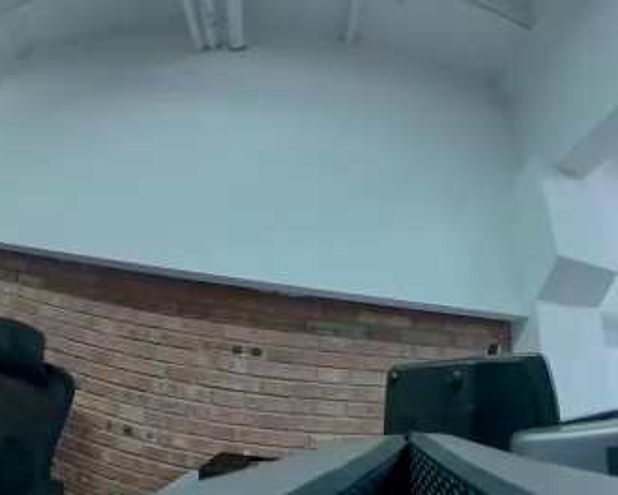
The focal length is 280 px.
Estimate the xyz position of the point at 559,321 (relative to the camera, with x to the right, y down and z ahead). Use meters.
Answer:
(0.962, 0.270, 0.786)

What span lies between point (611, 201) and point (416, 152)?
4.874 feet

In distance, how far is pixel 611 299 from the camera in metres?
0.870

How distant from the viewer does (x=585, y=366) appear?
0.684m

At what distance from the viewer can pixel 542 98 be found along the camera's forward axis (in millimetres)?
1119

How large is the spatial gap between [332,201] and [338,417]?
786 millimetres

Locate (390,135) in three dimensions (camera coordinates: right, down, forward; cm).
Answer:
(35.3, -53.4, 127.3)

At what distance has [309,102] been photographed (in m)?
1.365

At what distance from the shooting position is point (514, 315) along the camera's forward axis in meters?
0.881

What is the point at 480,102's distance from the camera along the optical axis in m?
1.482

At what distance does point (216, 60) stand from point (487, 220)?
166.3 centimetres

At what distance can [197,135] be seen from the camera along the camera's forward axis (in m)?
1.262

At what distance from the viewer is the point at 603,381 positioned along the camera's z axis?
64.1 centimetres

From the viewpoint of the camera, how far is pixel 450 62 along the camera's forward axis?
1.623 m

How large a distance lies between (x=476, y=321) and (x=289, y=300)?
2.520 feet

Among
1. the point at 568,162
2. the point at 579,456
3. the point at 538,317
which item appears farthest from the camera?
the point at 568,162

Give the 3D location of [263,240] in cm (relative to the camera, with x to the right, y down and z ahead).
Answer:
(-15.8, -2.3, 102.6)

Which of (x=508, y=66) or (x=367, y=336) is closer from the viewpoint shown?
(x=367, y=336)

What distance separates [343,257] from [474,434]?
865 mm

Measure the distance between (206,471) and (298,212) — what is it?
865mm

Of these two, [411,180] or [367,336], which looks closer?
[367,336]

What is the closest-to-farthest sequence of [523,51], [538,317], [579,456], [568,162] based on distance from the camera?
[579,456] < [538,317] < [568,162] < [523,51]

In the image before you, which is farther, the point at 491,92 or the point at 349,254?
the point at 491,92
